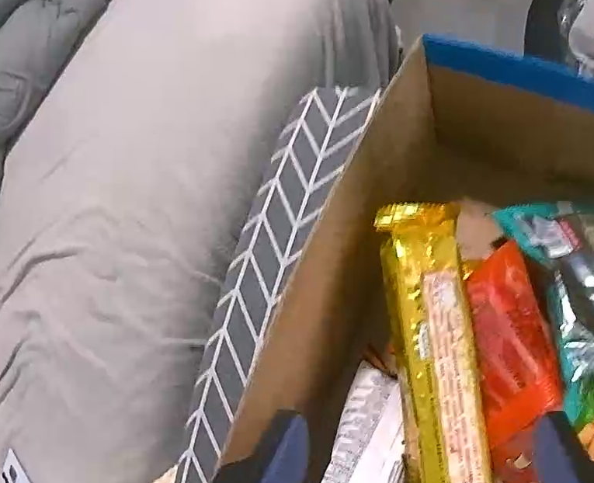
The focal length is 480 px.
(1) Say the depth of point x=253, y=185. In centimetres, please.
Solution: Somewhere near 76 centimetres.
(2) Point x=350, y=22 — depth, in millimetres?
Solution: Approximately 938 millimetres.
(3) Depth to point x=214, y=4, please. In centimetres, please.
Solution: Somewhere near 91 centimetres.
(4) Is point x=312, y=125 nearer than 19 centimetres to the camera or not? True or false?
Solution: False.
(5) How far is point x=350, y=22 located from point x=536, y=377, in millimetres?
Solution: About 912 millimetres apart.
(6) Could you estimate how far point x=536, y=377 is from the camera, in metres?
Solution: Approximately 0.20 metres.
